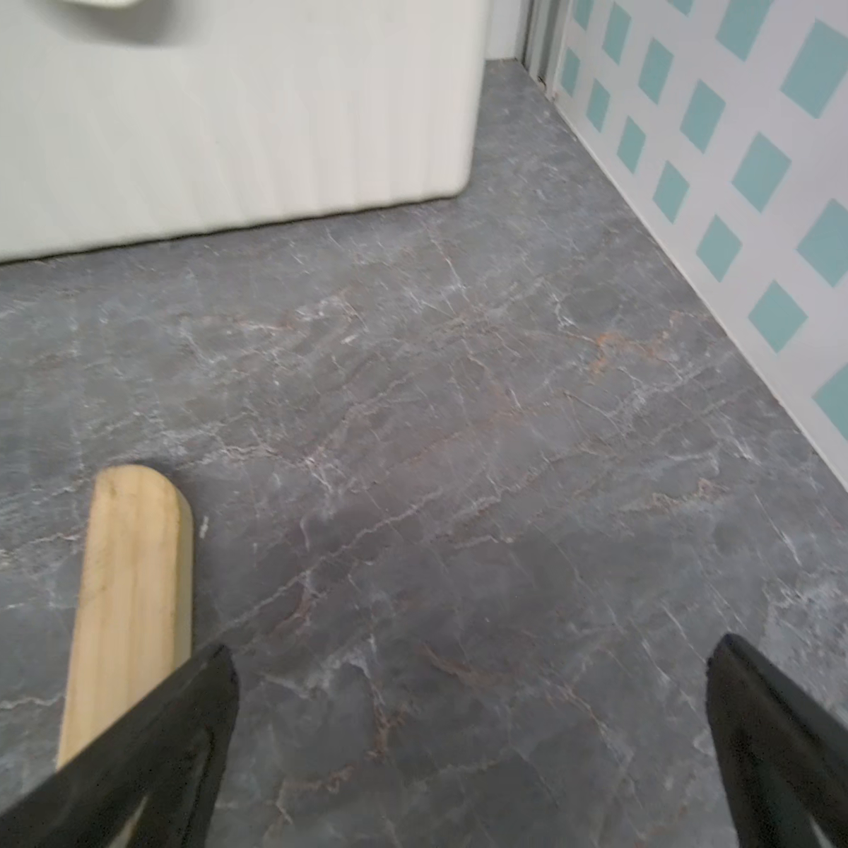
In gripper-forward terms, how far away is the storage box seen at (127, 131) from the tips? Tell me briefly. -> Looks like 0.17 m.
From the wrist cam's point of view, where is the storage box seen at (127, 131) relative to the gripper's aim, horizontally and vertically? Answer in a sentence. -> The offset is 0.15 m to the left and 0.10 m up.
